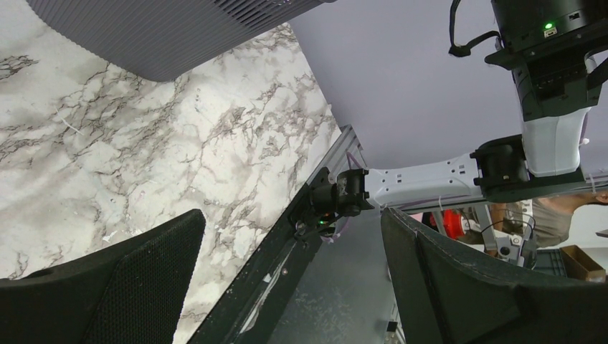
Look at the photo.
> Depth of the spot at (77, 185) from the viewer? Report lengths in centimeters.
The depth is 34.8 cm.
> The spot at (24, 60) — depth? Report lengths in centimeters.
It's 33.1 cm away.
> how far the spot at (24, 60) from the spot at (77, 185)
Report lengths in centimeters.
Roughly 14.3 cm.
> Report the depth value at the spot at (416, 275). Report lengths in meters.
0.105 m or so.
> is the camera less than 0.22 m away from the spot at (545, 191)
no
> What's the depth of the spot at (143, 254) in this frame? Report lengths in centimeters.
It's roughly 9.4 cm from the lens.
